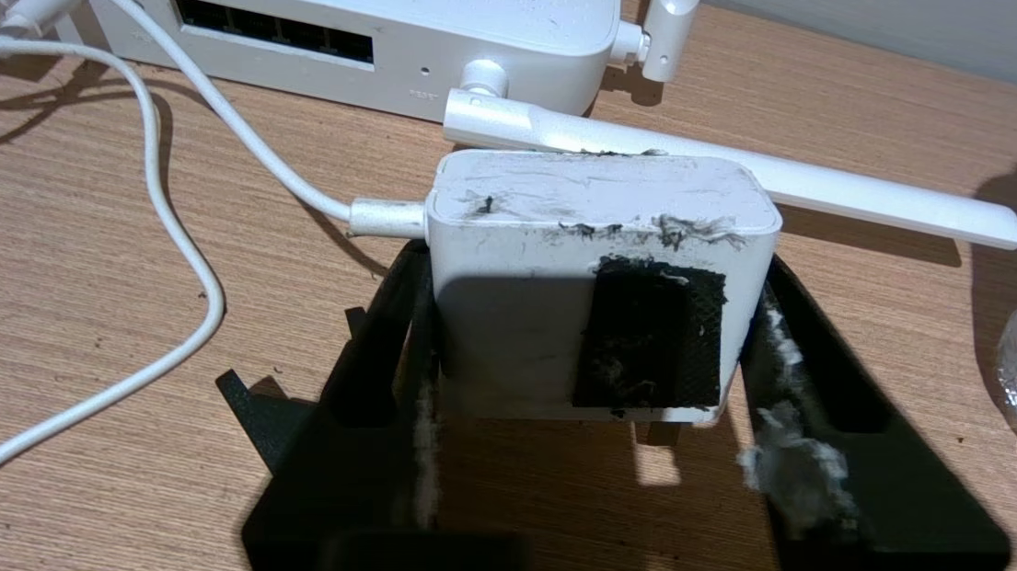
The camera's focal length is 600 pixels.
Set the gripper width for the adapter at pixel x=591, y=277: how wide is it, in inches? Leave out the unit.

2.2

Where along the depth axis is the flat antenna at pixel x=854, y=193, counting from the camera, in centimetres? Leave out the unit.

15.9

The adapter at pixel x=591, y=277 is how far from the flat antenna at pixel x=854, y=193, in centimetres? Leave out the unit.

9.9

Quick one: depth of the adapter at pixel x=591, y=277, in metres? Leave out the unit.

0.099

